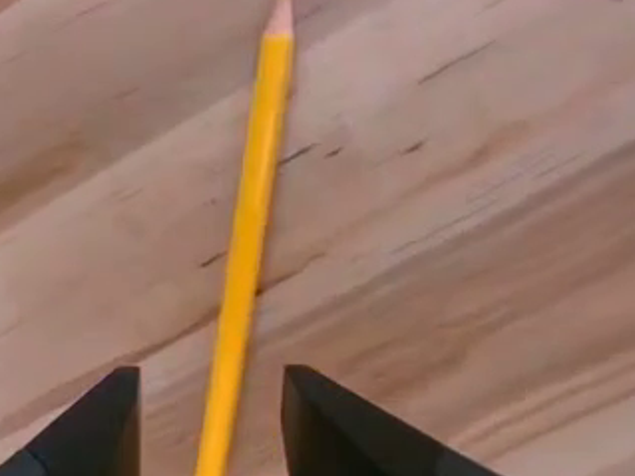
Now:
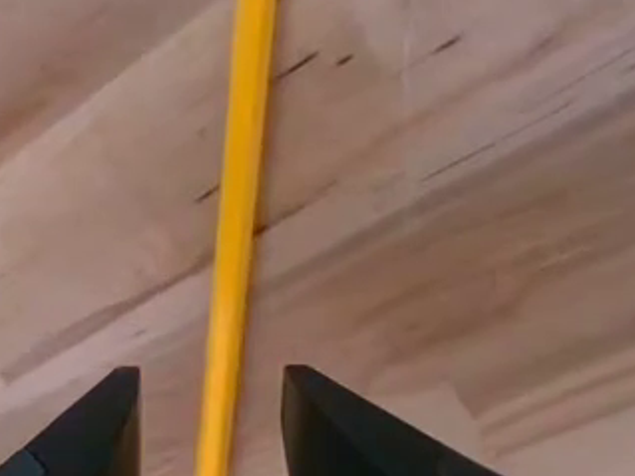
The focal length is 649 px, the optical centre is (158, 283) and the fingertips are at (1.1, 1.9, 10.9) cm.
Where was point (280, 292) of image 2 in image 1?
[272, 346]
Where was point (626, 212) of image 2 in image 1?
[538, 282]
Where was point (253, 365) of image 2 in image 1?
[248, 410]
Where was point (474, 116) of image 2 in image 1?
[430, 205]
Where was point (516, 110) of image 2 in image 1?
[461, 202]
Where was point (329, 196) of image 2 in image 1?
[318, 264]
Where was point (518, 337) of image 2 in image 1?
[459, 382]
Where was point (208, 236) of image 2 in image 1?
[212, 294]
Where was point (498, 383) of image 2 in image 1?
[443, 421]
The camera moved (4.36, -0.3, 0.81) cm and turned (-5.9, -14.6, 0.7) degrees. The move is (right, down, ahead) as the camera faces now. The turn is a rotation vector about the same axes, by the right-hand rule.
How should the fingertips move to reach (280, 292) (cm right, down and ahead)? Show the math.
Match in image 1: (272, 346)
Lens distortion: small
With the camera's turn undone = (272, 346) rotated by (5.9, 14.6, -0.7) degrees = (454, 278)
Disparity in x = 454 - 280 = 174 px
Pixels from centre = 454 - 158 = 296 px
Depth = (focal length * move right - pixels from centre * move ahead) / disparity = (649 * 4.36 - 296 * 0.81) / 174 = (2829.64 - 239.76) / 174 = 2589.88 / 174 = 14.9 cm
Right of the camera = (x - centre x) * depth / focal length = (280 - 158) * 14.9 / 649 = 2.8 cm
Down from the camera = (y - centre y) * depth / focal length = (292 - 283) * 14.9 / 649 = 0.2 cm
From the fingertips = (right, down, depth) - fingertips = (2.8, 0.2, 14.9) - (1.1, 1.9, 10.9) = (1.7, -1.7, 4.0) cm
Between the fingers? no
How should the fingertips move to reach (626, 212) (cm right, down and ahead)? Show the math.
Match in image 1: (538, 282)
Lens distortion: small
With the camera's turn undone = (538, 282) rotated by (5.9, 14.6, -0.7) degrees = (809, 200)
Disparity in x = 809 - 626 = 183 px
Pixels from centre = 809 - 158 = 651 px
Depth = (focal length * move right - pixels from centre * move ahead) / disparity = (649 * 4.36 - 651 * 0.81) / 183 = (2829.64 - 527.31) / 183 = 2302.33 / 183 = 12.6 cm
Right of the camera = (x - centre x) * depth / focal length = (626 - 158) * 12.6 / 649 = 9.1 cm
Down from the camera = (y - centre y) * depth / focal length = (212 - 283) * 12.6 / 649 = -1.4 cm
From the fingertips = (right, down, depth) - fingertips = (9.1, -1.4, 12.6) - (1.1, 1.9, 10.9) = (8.0, -3.3, 1.7) cm
Between the fingers? no
